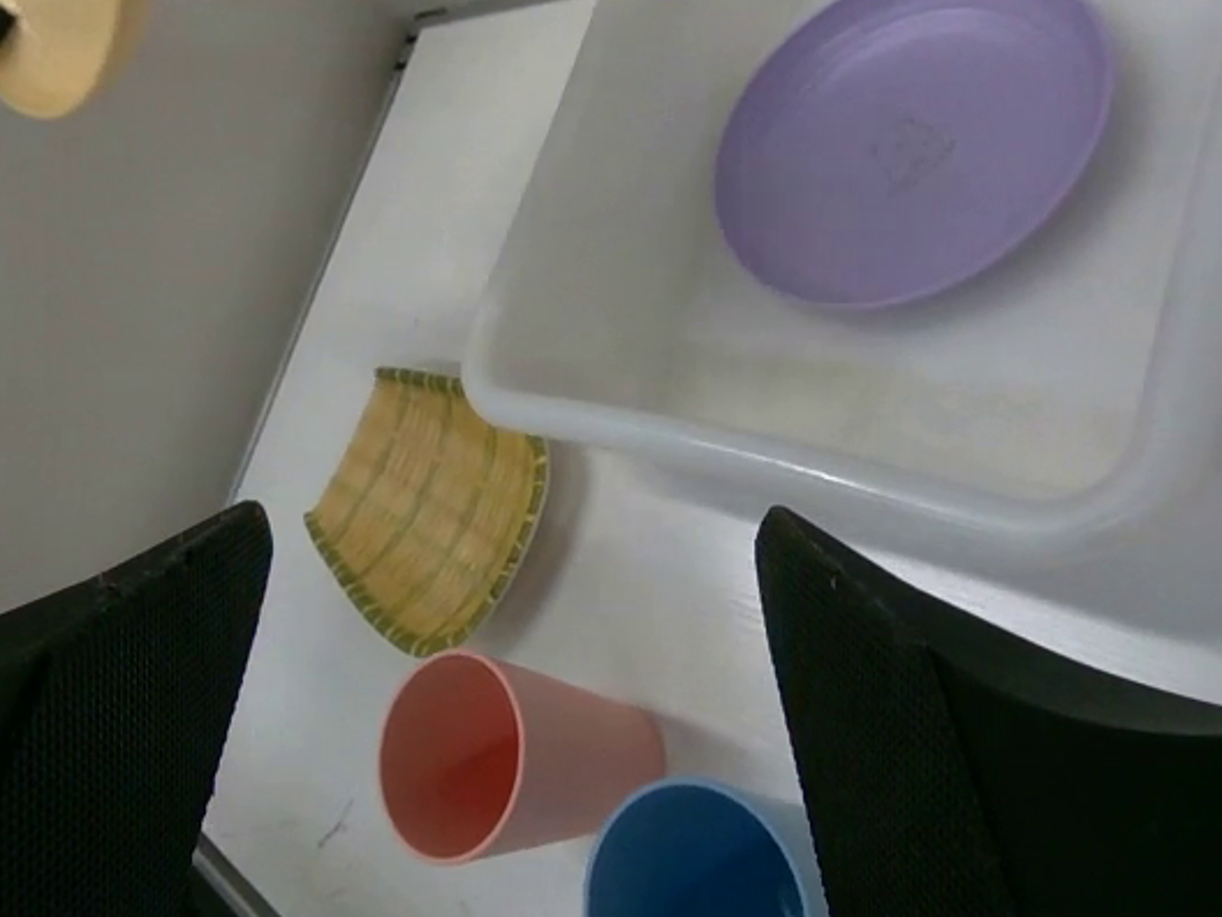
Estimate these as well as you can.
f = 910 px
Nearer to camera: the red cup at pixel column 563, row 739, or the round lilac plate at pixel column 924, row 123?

It's the red cup.

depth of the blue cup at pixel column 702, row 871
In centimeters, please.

That's 36.2 centimeters.

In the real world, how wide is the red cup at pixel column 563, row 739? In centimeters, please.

About 7.9 centimeters across.

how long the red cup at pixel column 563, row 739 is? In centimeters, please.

It's 13.5 centimeters long.

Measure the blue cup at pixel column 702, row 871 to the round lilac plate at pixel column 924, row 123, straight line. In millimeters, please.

Roughly 380 millimeters in a straight line.

